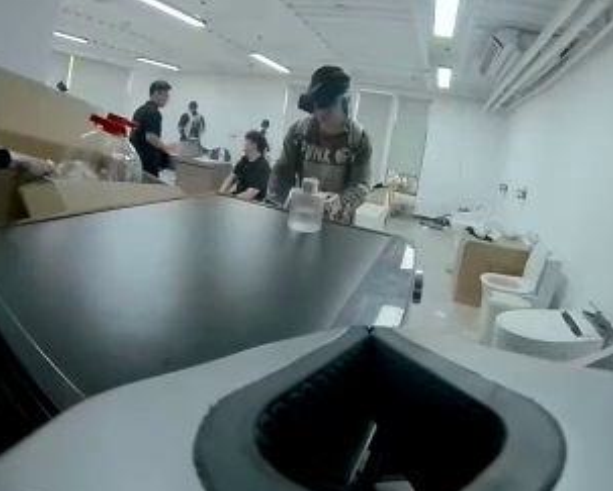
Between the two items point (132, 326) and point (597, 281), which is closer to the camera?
point (132, 326)

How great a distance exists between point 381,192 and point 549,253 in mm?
2763

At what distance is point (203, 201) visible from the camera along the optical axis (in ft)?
2.387

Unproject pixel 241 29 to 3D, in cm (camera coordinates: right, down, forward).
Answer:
(-104.5, -297.7, 364.2)

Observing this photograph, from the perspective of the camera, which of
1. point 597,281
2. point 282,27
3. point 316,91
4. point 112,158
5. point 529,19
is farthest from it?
point 282,27

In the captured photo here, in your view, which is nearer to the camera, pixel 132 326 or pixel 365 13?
pixel 132 326

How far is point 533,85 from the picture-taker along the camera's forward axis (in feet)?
9.427

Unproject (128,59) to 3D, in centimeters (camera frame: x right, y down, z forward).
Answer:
(-305.9, -283.2, 417.2)

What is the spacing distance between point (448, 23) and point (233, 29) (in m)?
3.135

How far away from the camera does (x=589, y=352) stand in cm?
126.9

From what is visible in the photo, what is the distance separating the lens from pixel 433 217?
168.87 inches

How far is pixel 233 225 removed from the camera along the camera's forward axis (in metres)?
0.593

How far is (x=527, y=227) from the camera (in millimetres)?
2947

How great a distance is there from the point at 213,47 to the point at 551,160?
475.9 centimetres

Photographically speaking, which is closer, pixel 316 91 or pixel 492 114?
pixel 316 91

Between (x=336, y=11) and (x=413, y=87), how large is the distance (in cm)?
167.1

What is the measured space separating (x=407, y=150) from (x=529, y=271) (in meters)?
2.572

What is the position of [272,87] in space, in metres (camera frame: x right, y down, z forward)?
(-0.558, -2.206, 3.978)

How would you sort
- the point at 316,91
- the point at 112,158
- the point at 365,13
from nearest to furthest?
the point at 112,158 < the point at 316,91 < the point at 365,13

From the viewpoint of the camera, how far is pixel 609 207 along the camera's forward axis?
54.92 inches

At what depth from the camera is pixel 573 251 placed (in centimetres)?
185.3

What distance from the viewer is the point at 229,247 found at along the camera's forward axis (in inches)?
19.02

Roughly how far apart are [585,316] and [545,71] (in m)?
2.862
